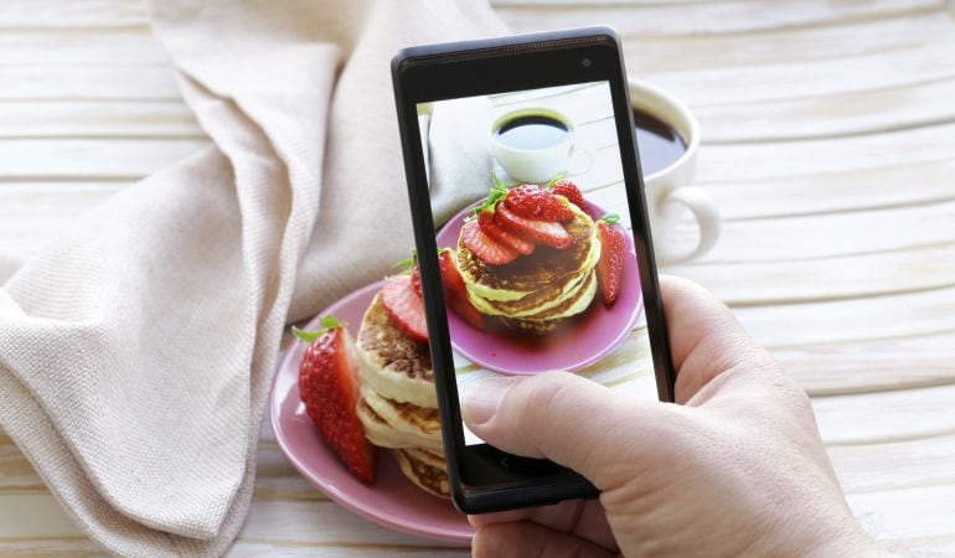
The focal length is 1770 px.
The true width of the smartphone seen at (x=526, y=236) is 0.071 m.
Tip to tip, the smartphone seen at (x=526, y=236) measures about 0.144 m.
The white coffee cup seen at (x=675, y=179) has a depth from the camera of 0.646 m.
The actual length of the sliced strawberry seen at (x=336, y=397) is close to 0.056 m.
